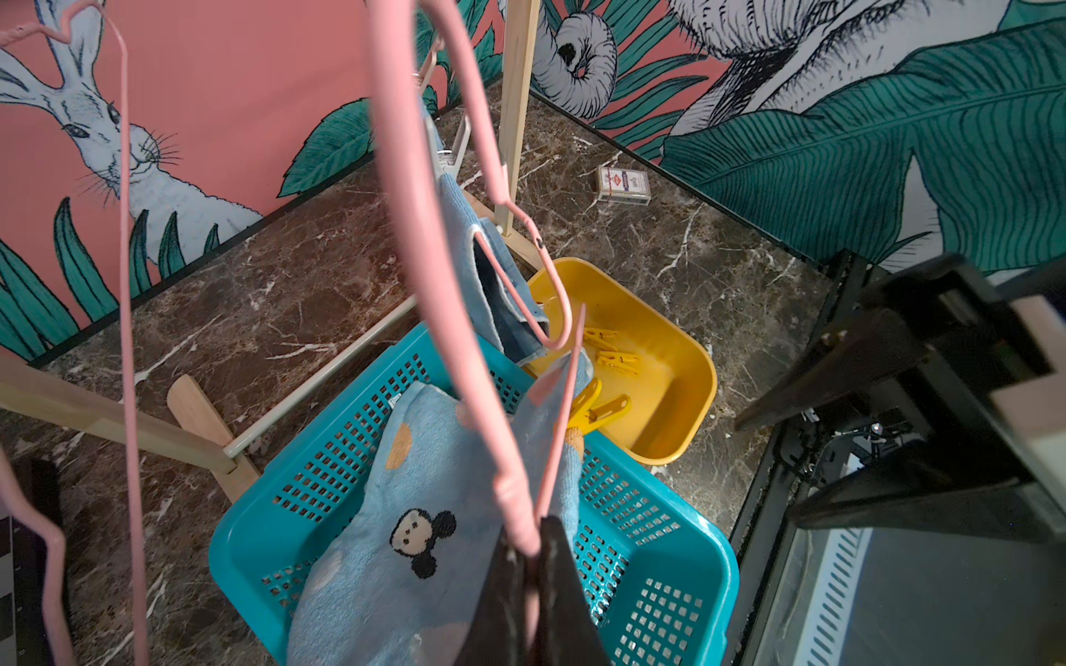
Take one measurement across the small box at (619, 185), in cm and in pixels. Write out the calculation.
Physical size ≈ 9.0 cm
Endpoints: (597, 182), (649, 189)
Size in pixels = √((649 − 597)² + (189 − 182)²) = 52 px
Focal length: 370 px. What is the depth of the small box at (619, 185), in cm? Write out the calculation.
Distance from the camera = focal length × physical size ÷ size in pixels = 370 × 9.0 ÷ 52 = 64.0 cm
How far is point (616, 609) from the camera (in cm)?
35.9
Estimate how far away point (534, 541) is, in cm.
7.9
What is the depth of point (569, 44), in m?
0.731
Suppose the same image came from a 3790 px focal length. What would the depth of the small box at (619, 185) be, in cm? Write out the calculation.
Distance from the camera = focal length × physical size ÷ size in pixels = 3790 × 9.0 ÷ 52 = 656.0 cm
